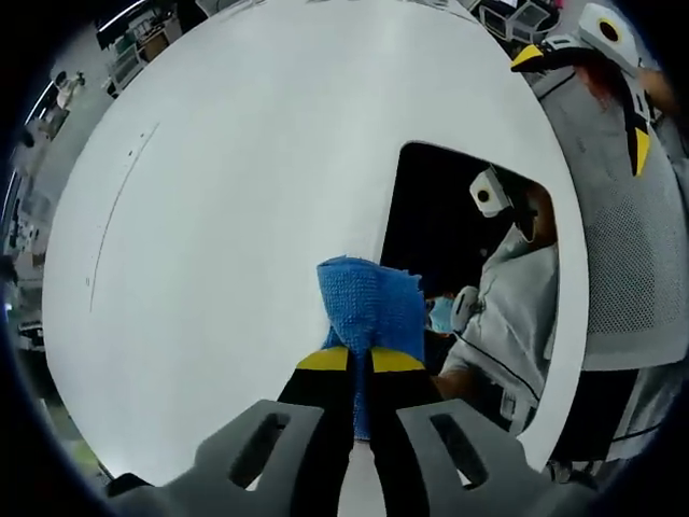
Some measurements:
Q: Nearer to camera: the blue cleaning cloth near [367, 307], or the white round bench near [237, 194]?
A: the blue cleaning cloth
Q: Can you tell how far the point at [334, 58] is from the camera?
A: 22.2 centimeters
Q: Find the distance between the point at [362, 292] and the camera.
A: 11.5 centimeters
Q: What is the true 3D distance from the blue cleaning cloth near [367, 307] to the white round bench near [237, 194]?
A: 13.9 centimeters
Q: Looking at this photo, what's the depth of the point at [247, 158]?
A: 17.6 centimeters
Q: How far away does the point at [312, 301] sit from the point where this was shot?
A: 14.5 centimeters
